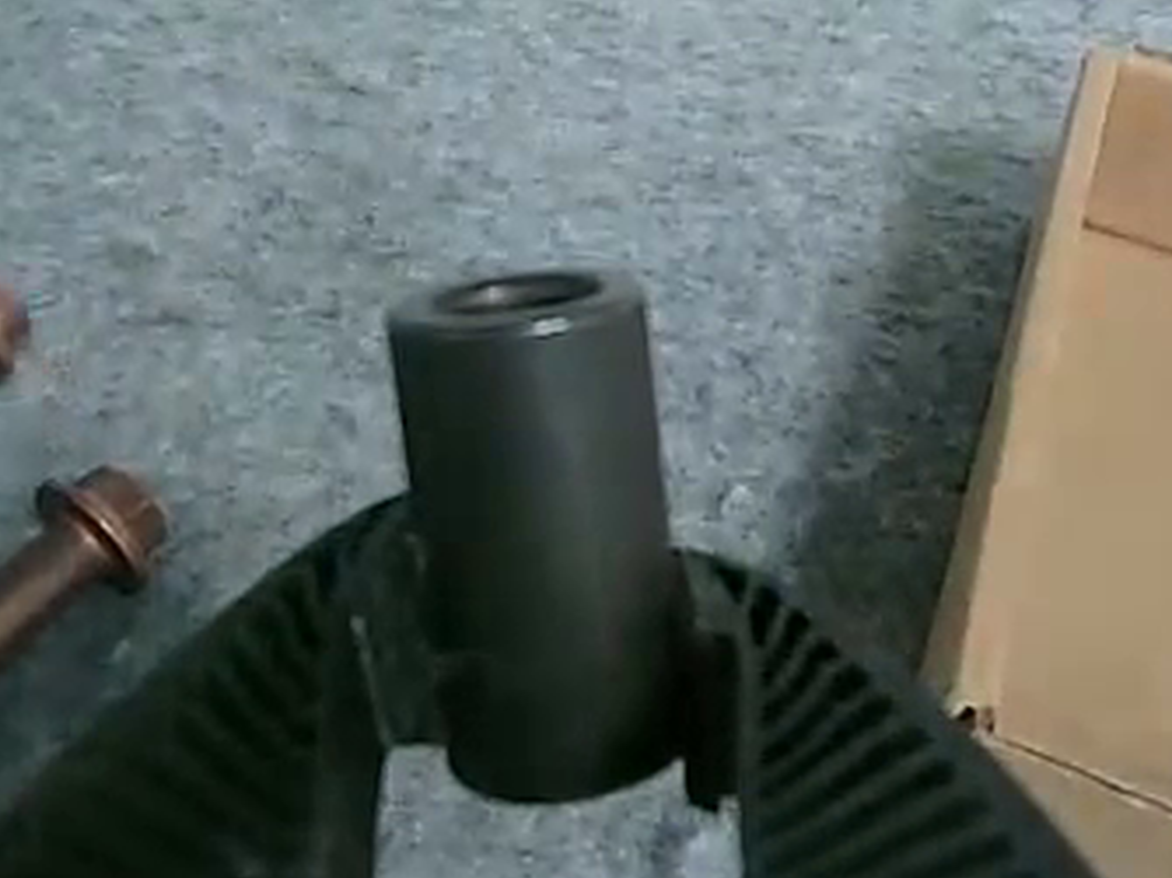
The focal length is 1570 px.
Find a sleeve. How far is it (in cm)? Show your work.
Pixel: (523, 407)
Edges: (510, 273), (581, 800)
Apparent span = √((581 − 510)² + (800 − 273)²) = 532 px
Real span ≈ 3.7 cm
Depth = focal length × real span ÷ apparent span = 1570 × 3.7 ÷ 532 = 10.9 cm
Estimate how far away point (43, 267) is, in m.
0.273
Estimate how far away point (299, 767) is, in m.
0.093
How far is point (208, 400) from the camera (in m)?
0.256
